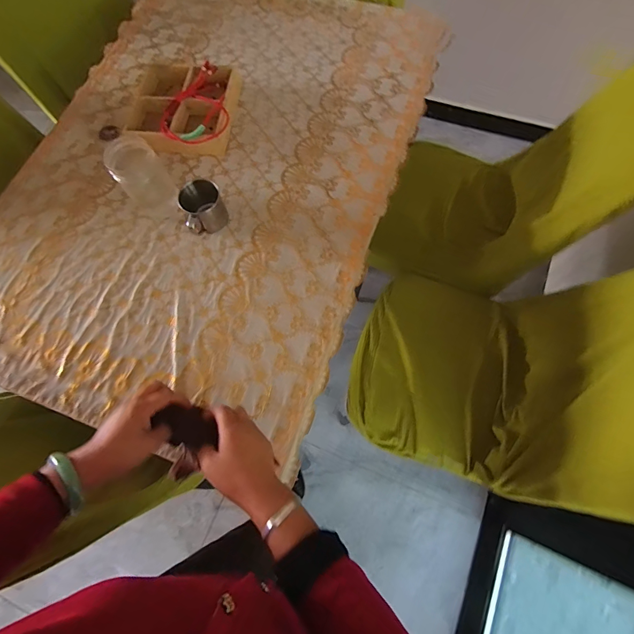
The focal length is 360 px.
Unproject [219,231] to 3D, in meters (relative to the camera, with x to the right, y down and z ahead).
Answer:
(-0.185, -0.163, 0.693)

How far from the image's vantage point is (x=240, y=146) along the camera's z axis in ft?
2.510

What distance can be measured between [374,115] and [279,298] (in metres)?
0.463

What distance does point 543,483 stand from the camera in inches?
25.32

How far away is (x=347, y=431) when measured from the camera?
130.1 centimetres

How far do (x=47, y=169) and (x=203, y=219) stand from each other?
1.389ft

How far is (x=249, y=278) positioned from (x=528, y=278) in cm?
119.8

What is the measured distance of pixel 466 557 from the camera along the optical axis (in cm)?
119.2

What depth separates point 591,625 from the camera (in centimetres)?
70.8

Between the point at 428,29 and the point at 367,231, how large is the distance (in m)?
0.611

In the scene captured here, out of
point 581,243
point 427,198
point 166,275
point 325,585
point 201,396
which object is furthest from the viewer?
point 581,243

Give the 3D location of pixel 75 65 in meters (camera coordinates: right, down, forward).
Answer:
(-0.814, -0.848, 1.222)

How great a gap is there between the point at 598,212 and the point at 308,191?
0.510m

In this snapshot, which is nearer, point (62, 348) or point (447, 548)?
point (62, 348)

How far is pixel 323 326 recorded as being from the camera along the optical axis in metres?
0.619

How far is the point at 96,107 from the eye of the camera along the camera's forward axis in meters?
0.845

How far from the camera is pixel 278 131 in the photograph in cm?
77.7

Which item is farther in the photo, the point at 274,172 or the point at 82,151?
the point at 82,151

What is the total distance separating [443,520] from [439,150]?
1.189m

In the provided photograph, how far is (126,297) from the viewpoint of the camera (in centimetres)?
65.7

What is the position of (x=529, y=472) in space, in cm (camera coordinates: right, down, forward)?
(39.7, 29.0, 67.7)

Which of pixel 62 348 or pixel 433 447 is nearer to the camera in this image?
pixel 62 348

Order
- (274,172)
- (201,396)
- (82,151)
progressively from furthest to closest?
(82,151) > (274,172) > (201,396)
